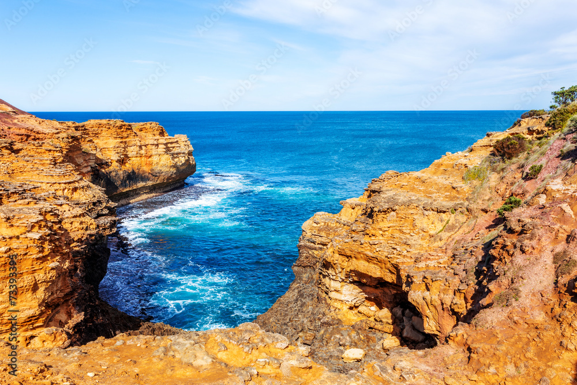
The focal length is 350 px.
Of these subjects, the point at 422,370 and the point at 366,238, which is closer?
the point at 422,370

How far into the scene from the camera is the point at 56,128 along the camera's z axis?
3281cm

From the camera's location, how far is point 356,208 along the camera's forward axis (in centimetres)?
2578

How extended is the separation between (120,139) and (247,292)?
3399 centimetres

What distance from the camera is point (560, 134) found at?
839 inches

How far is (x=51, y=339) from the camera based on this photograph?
1357 cm

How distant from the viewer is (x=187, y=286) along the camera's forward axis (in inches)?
1190

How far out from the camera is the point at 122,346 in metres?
13.5

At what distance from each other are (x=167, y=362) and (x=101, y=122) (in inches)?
1810

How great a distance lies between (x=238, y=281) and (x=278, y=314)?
9203 millimetres

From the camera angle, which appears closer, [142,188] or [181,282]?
[181,282]

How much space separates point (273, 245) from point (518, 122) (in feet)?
94.2

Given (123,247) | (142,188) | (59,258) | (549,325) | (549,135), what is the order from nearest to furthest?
1. (549,325)
2. (59,258)
3. (549,135)
4. (123,247)
5. (142,188)

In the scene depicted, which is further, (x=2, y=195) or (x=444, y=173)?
(x=444, y=173)

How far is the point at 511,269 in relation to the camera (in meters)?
13.3

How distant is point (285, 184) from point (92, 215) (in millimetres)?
44453

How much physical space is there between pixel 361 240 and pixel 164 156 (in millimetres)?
43222

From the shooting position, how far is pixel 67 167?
76.0ft

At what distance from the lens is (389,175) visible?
27.9 metres

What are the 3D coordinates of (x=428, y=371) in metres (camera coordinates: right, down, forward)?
(4.76, 6.06, 11.80)

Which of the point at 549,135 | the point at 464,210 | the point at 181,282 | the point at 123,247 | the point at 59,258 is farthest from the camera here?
the point at 123,247

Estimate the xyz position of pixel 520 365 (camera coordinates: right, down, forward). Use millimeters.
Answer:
(7011, 5221, 10539)

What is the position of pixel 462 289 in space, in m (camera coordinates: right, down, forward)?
(7.43, 4.14, 14.88)
